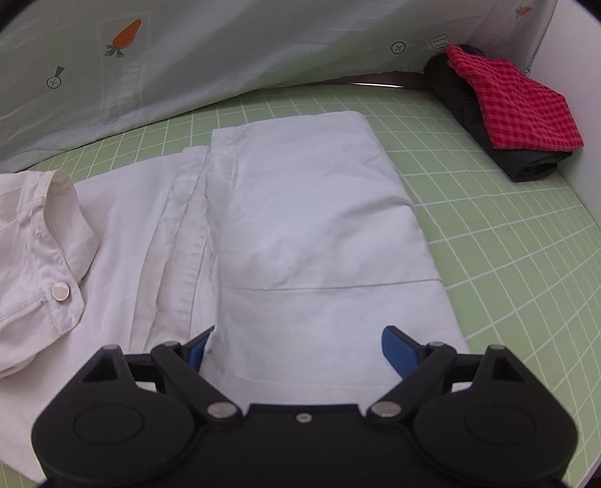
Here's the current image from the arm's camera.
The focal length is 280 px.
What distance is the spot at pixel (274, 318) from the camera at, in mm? Around 179 millimeters
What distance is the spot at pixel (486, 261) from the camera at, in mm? Around 234 millimeters
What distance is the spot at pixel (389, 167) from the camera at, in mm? Around 242 millimeters
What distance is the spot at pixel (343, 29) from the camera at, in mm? Around 288 millimeters
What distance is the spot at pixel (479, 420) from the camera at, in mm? Around 44 millimeters
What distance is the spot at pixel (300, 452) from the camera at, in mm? Around 43 millimeters
